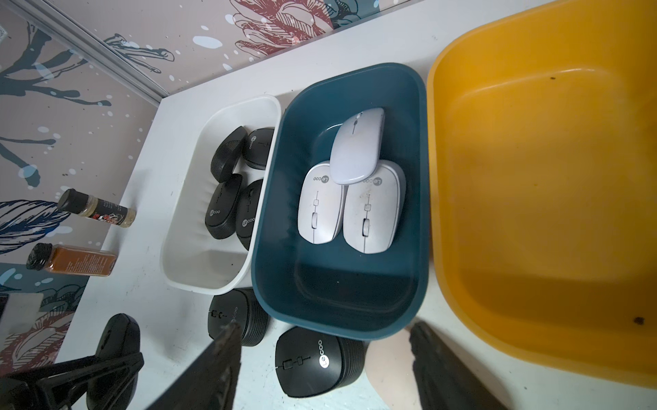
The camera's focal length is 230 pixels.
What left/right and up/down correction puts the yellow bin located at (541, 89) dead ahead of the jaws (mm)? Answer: 210 mm right, 80 mm up
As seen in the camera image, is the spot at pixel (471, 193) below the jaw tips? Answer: No
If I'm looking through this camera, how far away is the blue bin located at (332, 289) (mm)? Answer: 253 mm
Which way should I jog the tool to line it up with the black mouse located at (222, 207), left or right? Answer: Left
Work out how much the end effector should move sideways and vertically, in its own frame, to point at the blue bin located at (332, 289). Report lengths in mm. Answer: 4 mm right, 105 mm down
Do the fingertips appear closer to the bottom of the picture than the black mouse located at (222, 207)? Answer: Yes
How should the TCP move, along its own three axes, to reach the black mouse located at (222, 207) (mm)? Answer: 153 mm left, 66 mm down, 231 mm forward
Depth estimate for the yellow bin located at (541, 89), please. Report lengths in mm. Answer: 226 mm
